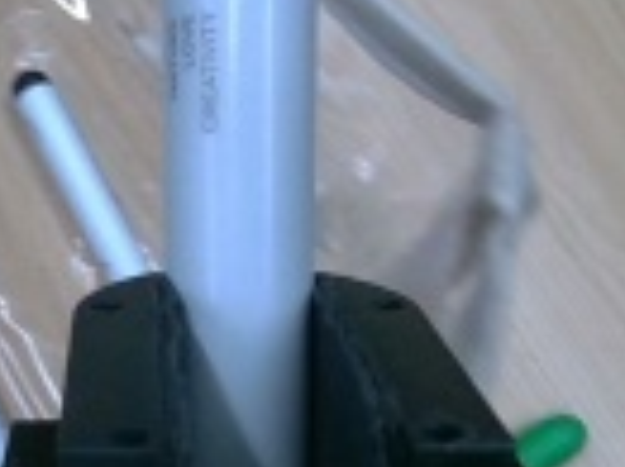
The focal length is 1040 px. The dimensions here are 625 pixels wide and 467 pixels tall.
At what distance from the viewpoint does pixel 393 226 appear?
38.1 centimetres

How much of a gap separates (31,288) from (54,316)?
0.013 m

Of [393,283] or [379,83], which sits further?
[379,83]

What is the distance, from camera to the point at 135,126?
0.374m

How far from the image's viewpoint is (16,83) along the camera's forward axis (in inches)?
14.19

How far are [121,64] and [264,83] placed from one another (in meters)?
0.293

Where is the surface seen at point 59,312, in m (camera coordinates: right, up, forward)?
(-0.086, -0.027, 0.344)

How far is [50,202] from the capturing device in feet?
1.172

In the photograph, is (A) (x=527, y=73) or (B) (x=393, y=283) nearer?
(B) (x=393, y=283)

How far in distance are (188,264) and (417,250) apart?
0.919ft

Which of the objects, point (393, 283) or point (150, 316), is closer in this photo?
point (150, 316)

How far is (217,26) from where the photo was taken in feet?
0.331

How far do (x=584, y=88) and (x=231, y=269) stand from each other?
340 millimetres

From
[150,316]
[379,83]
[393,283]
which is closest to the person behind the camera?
[150,316]

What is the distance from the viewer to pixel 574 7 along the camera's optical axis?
0.430 meters

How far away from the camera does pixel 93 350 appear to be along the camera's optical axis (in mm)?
87

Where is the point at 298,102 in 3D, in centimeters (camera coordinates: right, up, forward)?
(-0.2, 1.3, 10.4)

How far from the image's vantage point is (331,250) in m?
0.373

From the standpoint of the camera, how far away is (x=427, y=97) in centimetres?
40.2

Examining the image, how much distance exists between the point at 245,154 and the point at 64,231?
0.266 m

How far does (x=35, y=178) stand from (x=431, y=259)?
143 millimetres

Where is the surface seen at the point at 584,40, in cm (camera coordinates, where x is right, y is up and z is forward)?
(10.2, 7.4, 42.5)

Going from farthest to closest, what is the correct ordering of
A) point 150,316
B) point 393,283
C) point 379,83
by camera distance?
1. point 379,83
2. point 393,283
3. point 150,316
